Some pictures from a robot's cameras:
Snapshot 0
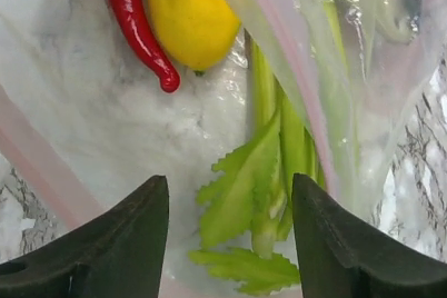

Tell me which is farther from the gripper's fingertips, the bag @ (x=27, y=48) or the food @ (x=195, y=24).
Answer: the bag
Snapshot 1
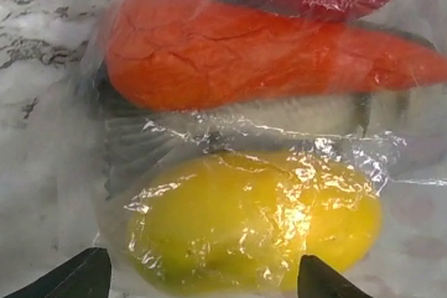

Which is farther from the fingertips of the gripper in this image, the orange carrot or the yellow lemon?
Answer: the orange carrot
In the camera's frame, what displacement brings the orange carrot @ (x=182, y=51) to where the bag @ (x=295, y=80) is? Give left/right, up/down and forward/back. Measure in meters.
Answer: right: 0.040 metres, then down: 0.003 metres, then forward: 0.022 metres
